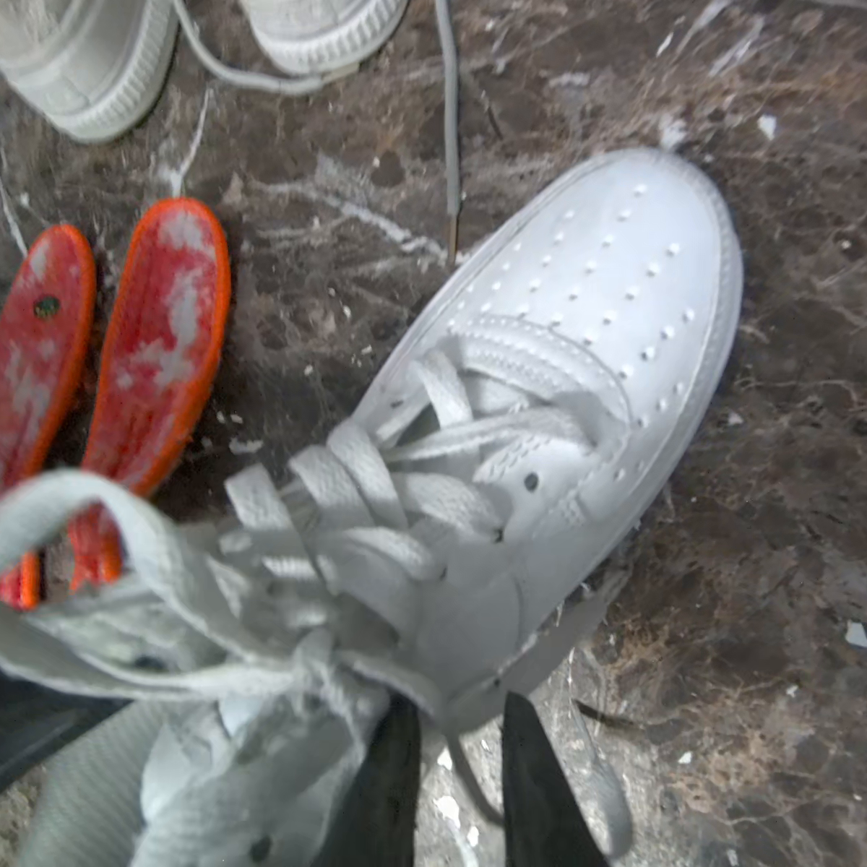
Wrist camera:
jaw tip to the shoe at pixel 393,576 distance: 3.1 centimetres
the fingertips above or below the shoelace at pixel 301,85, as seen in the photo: below
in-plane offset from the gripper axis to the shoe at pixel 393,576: left: 1.1 centimetres / up: 2.8 centimetres
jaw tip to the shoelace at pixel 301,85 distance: 26.1 centimetres
